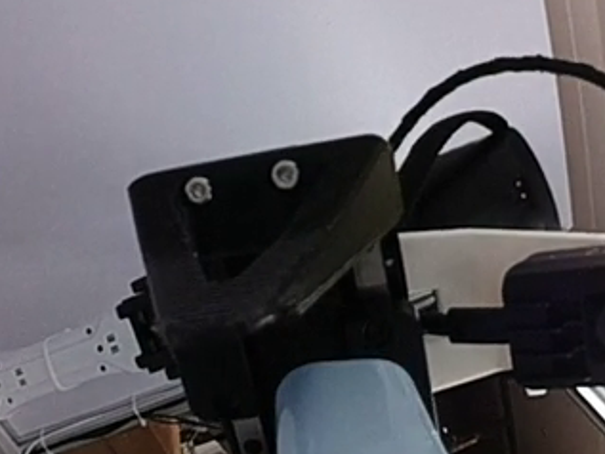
* **distance camera to the spot at pixel <25, 10>:** 26 inches
* **depth at the spot at pixel <27, 292>:** 32 inches
* **depth of the spot at pixel <172, 220>:** 6 inches
